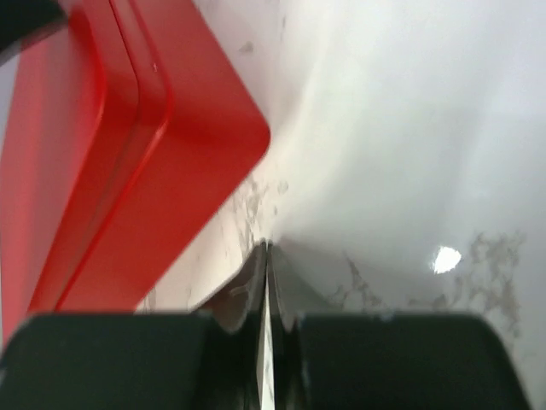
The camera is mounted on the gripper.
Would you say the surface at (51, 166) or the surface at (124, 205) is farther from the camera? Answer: The surface at (51, 166).
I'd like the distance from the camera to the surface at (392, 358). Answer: 1.2 inches.
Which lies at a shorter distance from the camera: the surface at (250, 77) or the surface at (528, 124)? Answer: The surface at (528, 124).
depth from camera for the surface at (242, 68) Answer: 7.1 inches.
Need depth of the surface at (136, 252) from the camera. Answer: 6.9 inches.
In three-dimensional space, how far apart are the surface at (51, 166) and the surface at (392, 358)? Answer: 6.9 inches.
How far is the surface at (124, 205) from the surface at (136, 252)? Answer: 1.8 inches.
